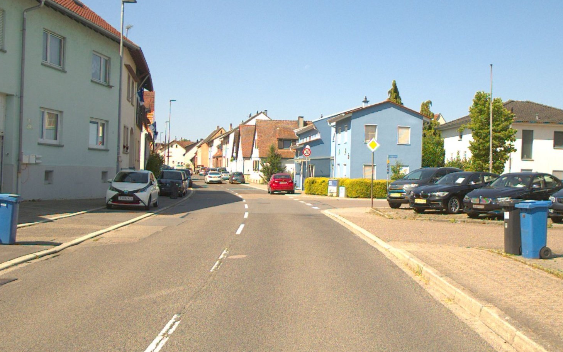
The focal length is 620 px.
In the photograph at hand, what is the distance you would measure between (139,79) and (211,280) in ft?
105

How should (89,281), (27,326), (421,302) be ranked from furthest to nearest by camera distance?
1. (89,281)
2. (421,302)
3. (27,326)

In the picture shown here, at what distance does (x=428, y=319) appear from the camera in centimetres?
649

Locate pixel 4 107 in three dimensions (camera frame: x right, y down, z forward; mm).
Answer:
(-9498, -2256, 21954)

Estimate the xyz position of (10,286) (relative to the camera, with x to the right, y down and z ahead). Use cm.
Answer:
(-372, 144, 880)

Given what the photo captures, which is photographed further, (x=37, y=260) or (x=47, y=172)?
(x=47, y=172)

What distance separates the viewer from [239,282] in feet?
28.8

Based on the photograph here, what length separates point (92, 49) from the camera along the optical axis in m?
28.1

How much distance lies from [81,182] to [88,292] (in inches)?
794

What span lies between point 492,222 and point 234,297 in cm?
1286

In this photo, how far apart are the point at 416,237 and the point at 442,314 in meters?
7.75

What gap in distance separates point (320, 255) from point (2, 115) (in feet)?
50.0

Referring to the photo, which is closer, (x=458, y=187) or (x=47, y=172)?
(x=458, y=187)

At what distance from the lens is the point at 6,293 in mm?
8319

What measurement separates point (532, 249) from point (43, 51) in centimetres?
1999

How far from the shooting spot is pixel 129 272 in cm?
980

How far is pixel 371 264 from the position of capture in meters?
10.4

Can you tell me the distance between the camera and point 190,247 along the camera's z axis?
1294 cm

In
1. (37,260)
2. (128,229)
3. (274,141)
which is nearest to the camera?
(37,260)

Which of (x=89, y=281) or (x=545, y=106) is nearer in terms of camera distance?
(x=89, y=281)

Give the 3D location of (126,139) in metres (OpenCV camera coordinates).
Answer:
(-8.27, -1.87, 33.74)

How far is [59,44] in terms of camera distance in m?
25.9

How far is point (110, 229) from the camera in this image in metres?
16.5
